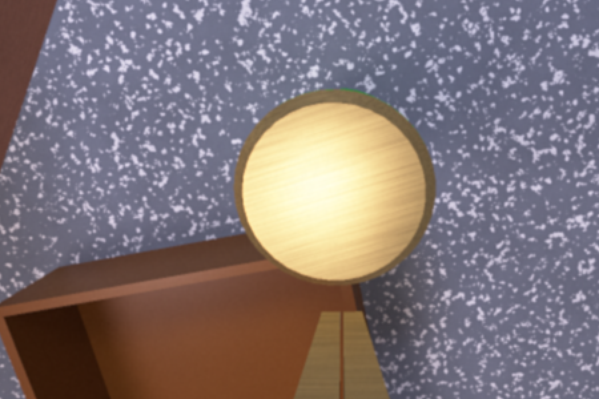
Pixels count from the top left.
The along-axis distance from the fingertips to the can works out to 3.1 cm.
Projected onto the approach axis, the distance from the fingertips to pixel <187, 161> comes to 15.5 cm.
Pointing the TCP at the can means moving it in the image up.
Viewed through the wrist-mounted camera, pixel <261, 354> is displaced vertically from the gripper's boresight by 12.2 cm down.
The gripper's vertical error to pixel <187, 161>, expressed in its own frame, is 0.9 cm up.
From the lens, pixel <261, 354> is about 27.5 cm away.
